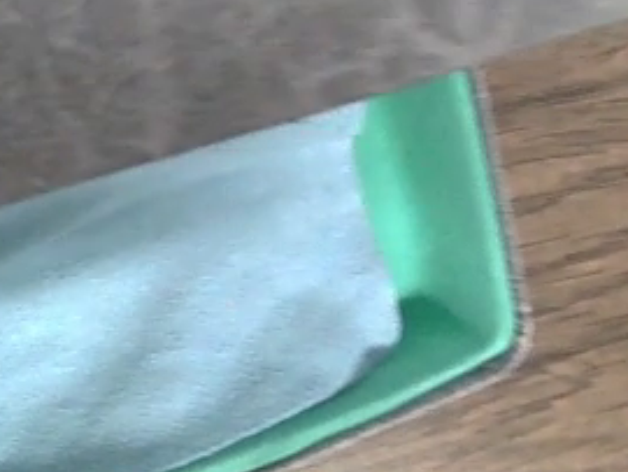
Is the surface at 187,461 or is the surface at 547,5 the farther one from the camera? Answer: Between the surface at 187,461 and the surface at 547,5, the greater distance from the camera belongs to the surface at 187,461.
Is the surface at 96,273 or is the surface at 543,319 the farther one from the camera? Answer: Between the surface at 96,273 and the surface at 543,319, the greater distance from the camera belongs to the surface at 543,319.
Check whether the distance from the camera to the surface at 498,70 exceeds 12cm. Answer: Yep
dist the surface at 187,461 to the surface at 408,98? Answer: The real-world distance between the surface at 187,461 and the surface at 408,98 is approximately 7cm.
